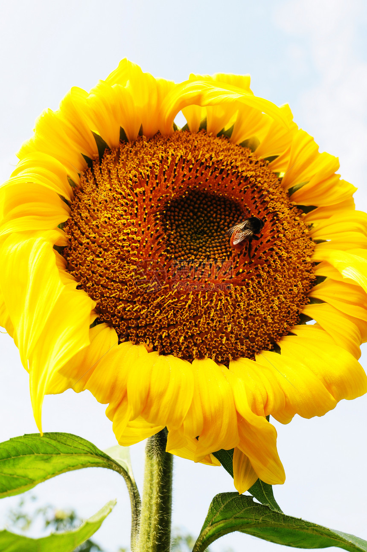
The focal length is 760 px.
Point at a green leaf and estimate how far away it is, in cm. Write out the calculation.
Position in the image: (258, 485)
Endpoints: (217, 451), (281, 510)
Apparent size = √((281 - 217)² + (510 - 451)²) = 87 px
Physical size ≈ 4.0 cm
Depth = focal length · physical size / apparent size = 760 · 4.0 / 87 = 34.9 cm
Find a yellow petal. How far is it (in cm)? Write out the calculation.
Position in the image: (211, 99)
Endpoints: (162, 102), (273, 104)
Apparent size = √((273 - 162)² + (104 - 102)²) = 111 px
Physical size ≈ 5.5 cm
Depth = focal length · physical size / apparent size = 760 · 5.5 / 111 = 37.7 cm
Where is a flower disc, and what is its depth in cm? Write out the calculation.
Position in the image: (189, 246)
Endpoints: (81, 180), (298, 314)
Apparent size = √((298 - 81)² + (314 - 180)²) = 255 px
Physical size ≈ 12.3 cm
Depth = focal length · physical size / apparent size = 760 · 12.3 / 255 = 36.7 cm
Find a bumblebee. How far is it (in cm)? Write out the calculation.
Position in the image: (245, 233)
Endpoints: (233, 248), (258, 218)
Apparent size = √((258 - 233)² + (248 - 218)²) = 39 px
Physical size ≈ 1.9 cm
Depth = focal length · physical size / apparent size = 760 · 1.9 / 39 = 37.0 cm
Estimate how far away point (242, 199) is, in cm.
39.2
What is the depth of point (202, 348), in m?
0.347
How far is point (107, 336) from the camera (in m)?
0.336
